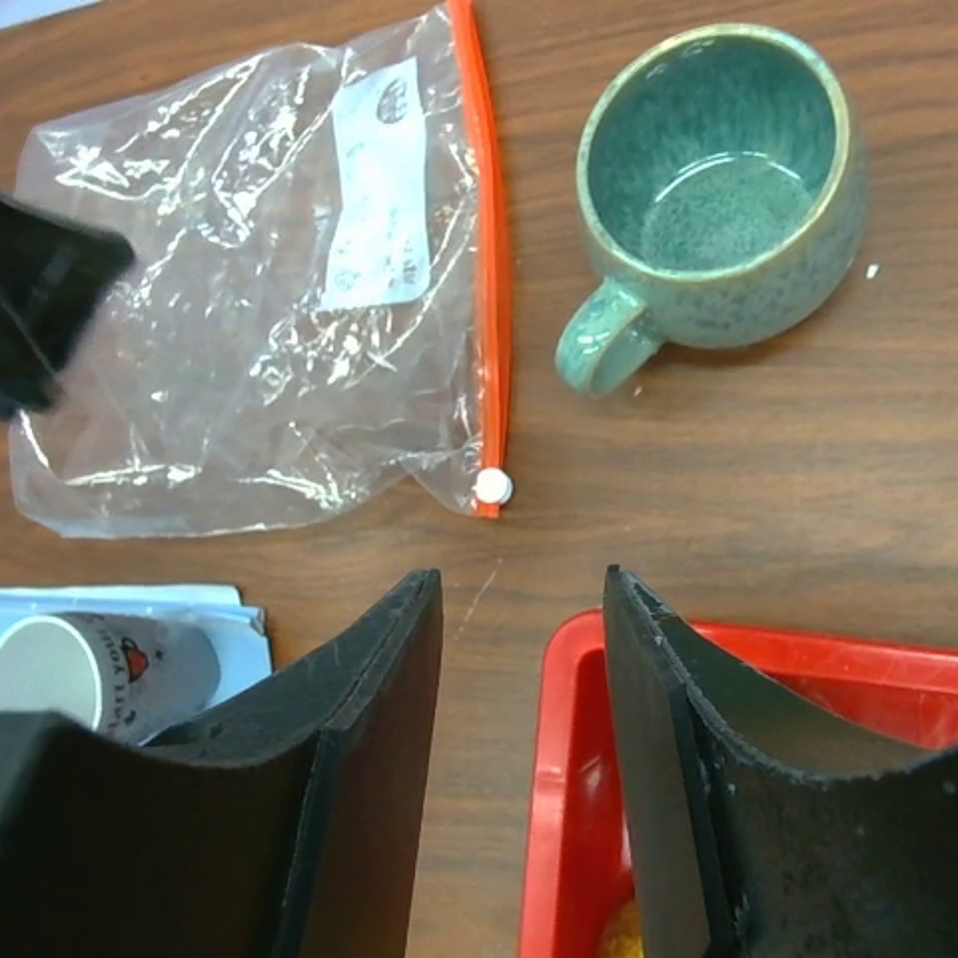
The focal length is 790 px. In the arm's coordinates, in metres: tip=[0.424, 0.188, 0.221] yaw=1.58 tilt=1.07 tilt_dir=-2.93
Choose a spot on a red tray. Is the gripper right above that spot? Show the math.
Red tray: at (831, 661)
Spot straight below the gripper: (688, 603)
Offset right in the image ≈ 0.056 m
Offset up in the image ≈ -0.020 m
Image right, in the arm's axes = (cos(yaw), sin(yaw)) = (cos(1.58), sin(1.58)) = (-0.009, 1.000)
Image up, in the arm's axes = (-sin(yaw), cos(yaw)) = (-1.000, -0.009)
Move = offset right * image right + offset up * image up = 0.056 * (-0.009, 1.000) + (-0.020) * (-1.000, -0.009) = (0.019, 0.056) m
Goal = tip + move = (0.424, 0.188) + (0.019, 0.056) = (0.443, 0.244) m
Distance to move = sqrt(0.019^2 + 0.056^2) = 0.059 m
Lined up (within 0.02 m)? 0.059 >= 0.02, so no
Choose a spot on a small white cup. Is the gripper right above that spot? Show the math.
Small white cup: at (74, 661)
Spot straight below the gripper: (688, 603)
Offset right in the image ≈ -0.250 m
Offset up in the image ≈ -0.025 m
Image right, in the arm's axes = (cos(yaw), sin(yaw)) = (cos(1.58), sin(1.58)) = (-0.009, 1.000)
Image up, in the arm's axes = (-sin(yaw), cos(yaw)) = (-1.000, -0.009)
Move = offset right * image right + offset up * image up = -0.250 * (-0.009, 1.000) + (-0.025) * (-1.000, -0.009) = (0.027, -0.250) m
Goal = tip + move = (0.424, 0.188) + (0.027, -0.250) = (0.451, -0.062) m
Distance to move = sqrt(0.027^2 + (-0.250)^2) = 0.251 m
Lined up (within 0.02 m)? 0.251 >= 0.02, so no
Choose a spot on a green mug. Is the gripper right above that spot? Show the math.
Green mug: at (721, 168)
Spot straight below the gripper: (688, 603)
Offset right in the image ≈ 0.025 m
Offset up in the image ≈ 0.185 m
Image right, in the arm's axes = (cos(yaw), sin(yaw)) = (cos(1.58), sin(1.58)) = (-0.009, 1.000)
Image up, in the arm's axes = (-sin(yaw), cos(yaw)) = (-1.000, -0.009)
Move = offset right * image right + offset up * image up = 0.025 * (-0.009, 1.000) + 0.185 * (-1.000, -0.009) = (-0.185, 0.023) m
Goal = tip + move = (0.424, 0.188) + (-0.185, 0.023) = (0.239, 0.211) m
Distance to move = sqrt((-0.185)^2 + 0.023^2) = 0.186 m
Lined up (within 0.02 m)? 0.186 >= 0.02, so no
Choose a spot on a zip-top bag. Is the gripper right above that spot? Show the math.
Zip-top bag: at (254, 300)
Spot straight below the gripper: (688, 603)
Offset right in the image ≈ -0.225 m
Offset up in the image ≈ 0.166 m
Image right, in the arm's axes = (cos(yaw), sin(yaw)) = (cos(1.58), sin(1.58)) = (-0.009, 1.000)
Image up, in the arm's axes = (-sin(yaw), cos(yaw)) = (-1.000, -0.009)
Move = offset right * image right + offset up * image up = -0.225 * (-0.009, 1.000) + 0.166 * (-1.000, -0.009) = (-0.164, -0.226) m
Goal = tip + move = (0.424, 0.188) + (-0.164, -0.226) = (0.260, -0.038) m
Distance to move = sqrt((-0.164)^2 + (-0.226)^2) = 0.279 m
Lined up (within 0.02 m)? 0.279 >= 0.02, so no
